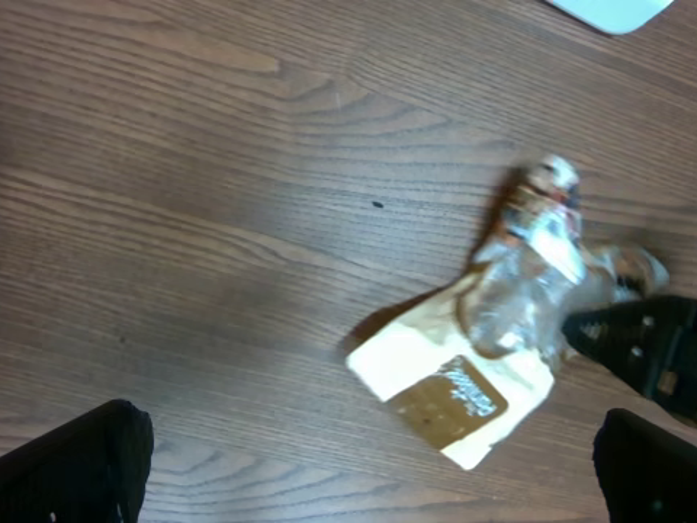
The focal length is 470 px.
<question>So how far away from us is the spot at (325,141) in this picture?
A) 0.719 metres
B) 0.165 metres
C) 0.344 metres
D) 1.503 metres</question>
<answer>C)</answer>
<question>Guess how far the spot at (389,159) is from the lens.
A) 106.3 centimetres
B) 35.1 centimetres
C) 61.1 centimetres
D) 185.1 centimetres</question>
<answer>B)</answer>
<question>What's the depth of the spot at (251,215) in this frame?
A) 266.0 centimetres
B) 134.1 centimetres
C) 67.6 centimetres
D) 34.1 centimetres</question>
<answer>D)</answer>
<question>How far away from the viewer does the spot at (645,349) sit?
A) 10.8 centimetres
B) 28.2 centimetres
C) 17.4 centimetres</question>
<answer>B)</answer>
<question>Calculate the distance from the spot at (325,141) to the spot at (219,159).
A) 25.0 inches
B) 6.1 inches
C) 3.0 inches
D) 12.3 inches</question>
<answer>C)</answer>
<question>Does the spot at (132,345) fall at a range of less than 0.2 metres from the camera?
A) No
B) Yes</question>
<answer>A)</answer>
